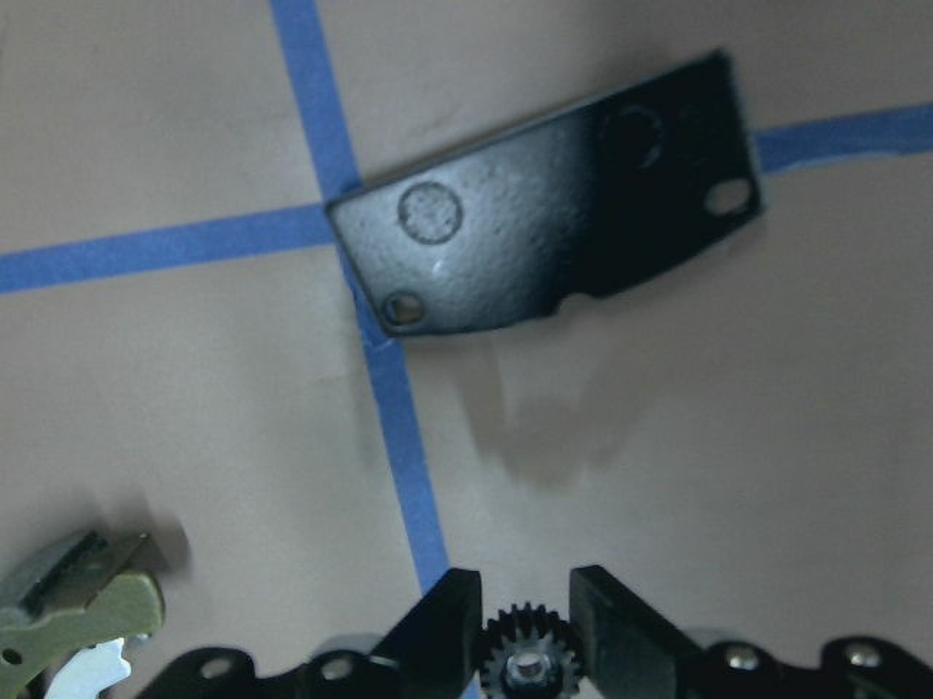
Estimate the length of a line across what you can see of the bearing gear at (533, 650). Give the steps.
Physical span ≈ 1.8 cm
Edges: (483, 650), (576, 650)
Span in the image = 576 − 483 = 93 px
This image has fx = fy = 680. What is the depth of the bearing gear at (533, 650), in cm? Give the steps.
Depth = focal length × physical span ÷ span in the image = 680 × 1.8 ÷ 93 = 13.2 cm
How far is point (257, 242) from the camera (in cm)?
15.1
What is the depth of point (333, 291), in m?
0.154
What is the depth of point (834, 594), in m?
0.175
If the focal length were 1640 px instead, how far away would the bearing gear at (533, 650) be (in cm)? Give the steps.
Depth = focal length × physical span ÷ span in the image = 1640 × 1.8 ÷ 93 = 31.7 cm
